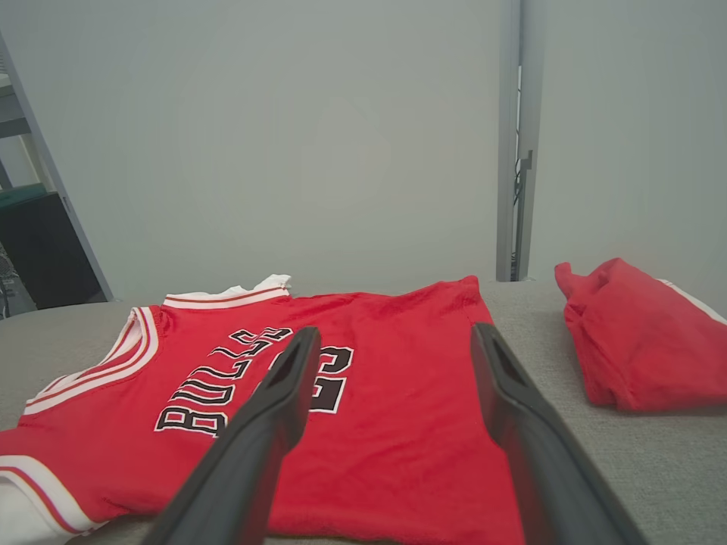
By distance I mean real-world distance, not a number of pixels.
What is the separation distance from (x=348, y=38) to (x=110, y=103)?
496 millimetres

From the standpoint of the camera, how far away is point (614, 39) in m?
0.61

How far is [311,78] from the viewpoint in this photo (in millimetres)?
722

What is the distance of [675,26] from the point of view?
0.59 m

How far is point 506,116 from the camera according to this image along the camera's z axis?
68.8 cm

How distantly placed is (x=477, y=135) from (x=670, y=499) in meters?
0.64

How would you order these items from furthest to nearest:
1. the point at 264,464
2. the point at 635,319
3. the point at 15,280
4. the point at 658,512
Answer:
the point at 15,280 → the point at 635,319 → the point at 658,512 → the point at 264,464

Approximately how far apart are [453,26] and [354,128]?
0.24 m

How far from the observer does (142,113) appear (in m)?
0.80

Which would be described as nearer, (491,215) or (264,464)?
(264,464)

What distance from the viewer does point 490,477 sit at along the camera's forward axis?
22.0 cm

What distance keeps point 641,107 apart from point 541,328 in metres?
0.54

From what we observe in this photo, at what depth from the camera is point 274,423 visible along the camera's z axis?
80mm

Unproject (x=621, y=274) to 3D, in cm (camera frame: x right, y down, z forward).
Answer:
(21.5, 0.1, 29.6)

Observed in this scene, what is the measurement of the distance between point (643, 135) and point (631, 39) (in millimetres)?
159

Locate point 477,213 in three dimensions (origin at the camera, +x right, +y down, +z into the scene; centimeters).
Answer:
(22.9, -11.7, 74.9)

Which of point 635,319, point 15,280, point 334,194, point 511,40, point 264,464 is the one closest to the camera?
point 264,464

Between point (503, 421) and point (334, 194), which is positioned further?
point (334, 194)

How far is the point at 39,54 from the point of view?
0.79 metres

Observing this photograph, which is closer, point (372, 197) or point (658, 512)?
point (658, 512)

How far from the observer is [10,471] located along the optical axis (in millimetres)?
252

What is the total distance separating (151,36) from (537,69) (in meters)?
0.70

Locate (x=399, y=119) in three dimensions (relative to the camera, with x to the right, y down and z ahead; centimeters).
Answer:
(6.8, -28.4, 72.0)
